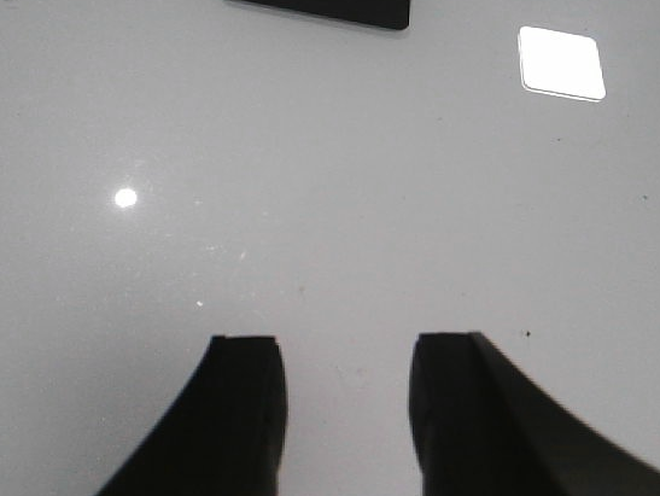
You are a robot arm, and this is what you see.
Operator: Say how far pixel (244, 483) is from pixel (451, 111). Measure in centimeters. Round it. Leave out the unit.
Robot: 43
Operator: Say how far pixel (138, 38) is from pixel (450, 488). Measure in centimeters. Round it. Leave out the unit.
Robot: 46
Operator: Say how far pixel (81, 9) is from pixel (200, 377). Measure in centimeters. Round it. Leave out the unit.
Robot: 46
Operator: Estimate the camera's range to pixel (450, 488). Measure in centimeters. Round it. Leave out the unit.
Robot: 8
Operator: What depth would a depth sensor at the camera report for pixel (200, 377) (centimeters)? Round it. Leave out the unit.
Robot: 10
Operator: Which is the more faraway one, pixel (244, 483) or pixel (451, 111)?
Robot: pixel (451, 111)
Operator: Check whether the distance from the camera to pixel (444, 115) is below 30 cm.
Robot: no
